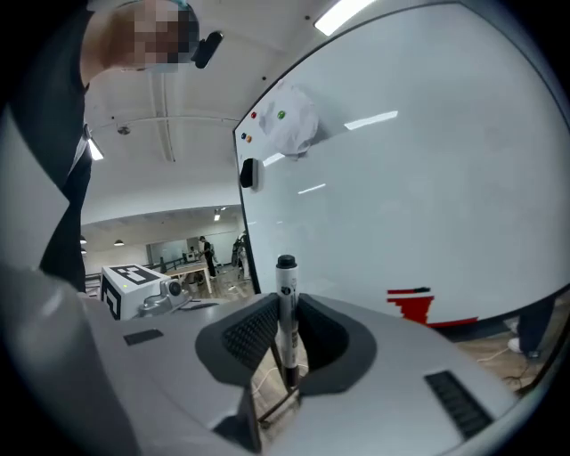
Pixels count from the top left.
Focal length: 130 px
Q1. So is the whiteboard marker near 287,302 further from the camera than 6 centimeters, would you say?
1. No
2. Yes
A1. 2.

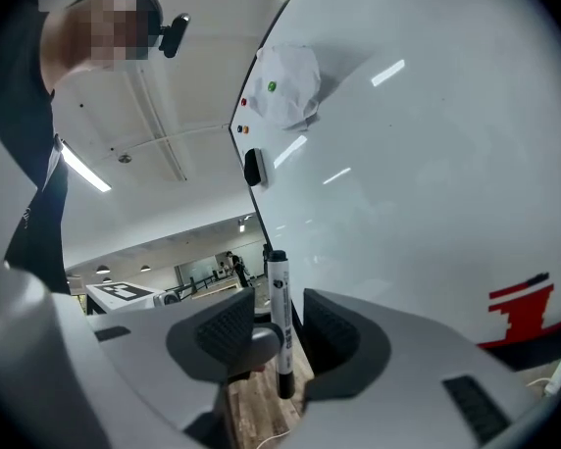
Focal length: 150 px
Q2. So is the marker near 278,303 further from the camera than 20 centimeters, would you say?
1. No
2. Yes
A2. 1.

